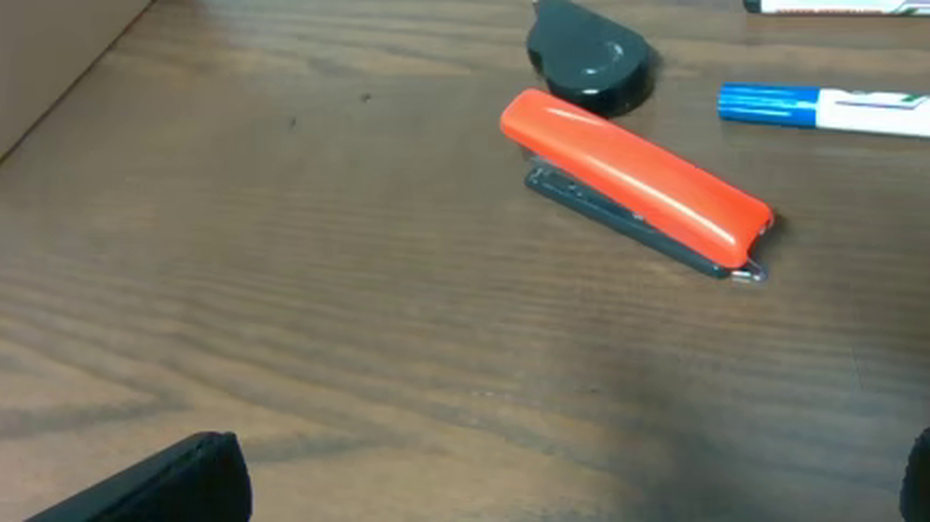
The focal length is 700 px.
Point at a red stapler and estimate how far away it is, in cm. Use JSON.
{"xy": [605, 173], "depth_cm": 23.9}
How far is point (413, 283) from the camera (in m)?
0.269
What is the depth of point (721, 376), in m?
0.222
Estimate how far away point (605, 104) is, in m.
0.296
